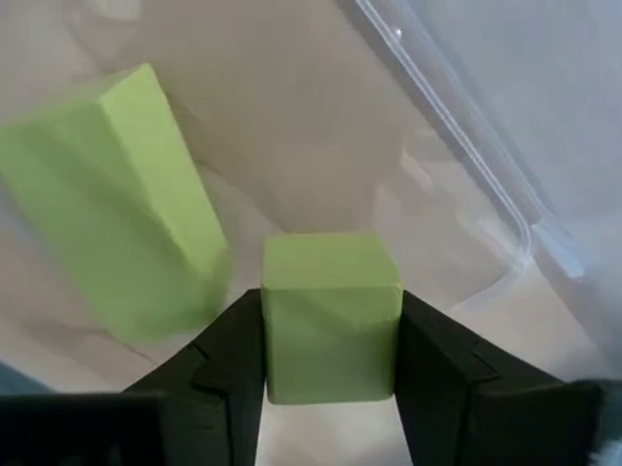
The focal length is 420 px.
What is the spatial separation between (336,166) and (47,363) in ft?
0.464

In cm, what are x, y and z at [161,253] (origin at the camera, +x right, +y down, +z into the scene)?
(-3.3, 0.4, 9.0)

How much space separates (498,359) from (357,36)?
0.255 feet

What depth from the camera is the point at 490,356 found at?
0.233 ft

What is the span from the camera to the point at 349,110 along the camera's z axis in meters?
0.112

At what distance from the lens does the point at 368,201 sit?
12.7 centimetres

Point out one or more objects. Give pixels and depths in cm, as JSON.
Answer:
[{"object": "longer green block", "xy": [109, 199], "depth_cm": 8.2}, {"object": "green cube", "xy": [328, 315], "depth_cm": 8.3}]

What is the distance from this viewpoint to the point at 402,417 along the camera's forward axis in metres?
0.087

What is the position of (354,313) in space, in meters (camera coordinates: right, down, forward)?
(0.008, 0.016, 0.083)

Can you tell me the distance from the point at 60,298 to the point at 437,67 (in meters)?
0.143

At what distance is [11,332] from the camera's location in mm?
153

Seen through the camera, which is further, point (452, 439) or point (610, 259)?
point (610, 259)

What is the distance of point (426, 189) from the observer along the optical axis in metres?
0.126

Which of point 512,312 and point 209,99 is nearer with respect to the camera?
point 209,99

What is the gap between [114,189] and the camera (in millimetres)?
81

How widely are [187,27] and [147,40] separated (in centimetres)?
1.1

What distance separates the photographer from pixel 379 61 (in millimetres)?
106
